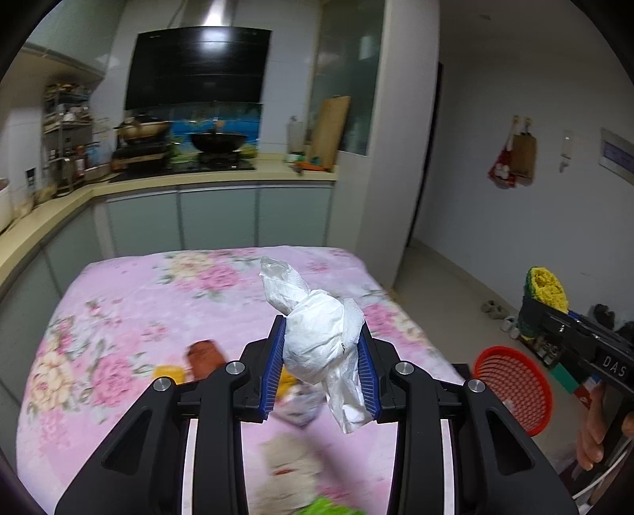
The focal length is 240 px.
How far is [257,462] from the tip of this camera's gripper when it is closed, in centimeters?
17.7

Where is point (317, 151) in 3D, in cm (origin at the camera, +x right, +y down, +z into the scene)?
(0.5, -60.7, 122.5)

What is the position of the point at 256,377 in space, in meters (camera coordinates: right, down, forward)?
(-0.020, 0.037, 0.073)

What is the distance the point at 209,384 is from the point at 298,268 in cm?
43.7

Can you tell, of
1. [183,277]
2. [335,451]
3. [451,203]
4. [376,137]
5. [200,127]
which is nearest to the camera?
[335,451]

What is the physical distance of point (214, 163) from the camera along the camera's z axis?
112.4 centimetres

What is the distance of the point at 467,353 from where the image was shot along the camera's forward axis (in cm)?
119.0

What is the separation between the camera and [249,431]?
0.676 feet

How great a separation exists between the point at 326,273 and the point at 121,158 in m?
1.118

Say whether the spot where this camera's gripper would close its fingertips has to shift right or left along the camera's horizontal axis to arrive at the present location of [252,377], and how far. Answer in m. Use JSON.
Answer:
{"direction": "left", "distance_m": 0.021}

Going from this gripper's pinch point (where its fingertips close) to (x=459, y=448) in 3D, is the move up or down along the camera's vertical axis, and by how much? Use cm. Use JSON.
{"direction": "down", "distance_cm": 2.1}

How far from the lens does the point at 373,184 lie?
96.5 cm

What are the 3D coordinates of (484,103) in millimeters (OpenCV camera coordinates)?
(1439, -1369, 1382)

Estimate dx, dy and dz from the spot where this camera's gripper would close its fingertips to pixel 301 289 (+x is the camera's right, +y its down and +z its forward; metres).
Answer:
(-0.007, -0.021, -0.005)

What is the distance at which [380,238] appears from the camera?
3.693 feet

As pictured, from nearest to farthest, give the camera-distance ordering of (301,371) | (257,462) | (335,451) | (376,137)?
(301,371)
(257,462)
(335,451)
(376,137)

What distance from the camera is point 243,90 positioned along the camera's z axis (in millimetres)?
1123

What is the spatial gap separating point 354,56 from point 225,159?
0.863 m

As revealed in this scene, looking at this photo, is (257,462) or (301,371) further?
(257,462)

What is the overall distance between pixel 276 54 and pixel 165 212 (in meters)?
1.217

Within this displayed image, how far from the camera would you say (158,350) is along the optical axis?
26.8cm

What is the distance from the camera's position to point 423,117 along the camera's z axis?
88.5cm

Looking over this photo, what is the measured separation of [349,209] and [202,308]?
2.885 feet

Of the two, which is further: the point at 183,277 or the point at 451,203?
the point at 451,203

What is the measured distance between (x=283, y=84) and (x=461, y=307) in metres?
2.025

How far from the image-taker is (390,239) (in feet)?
3.787
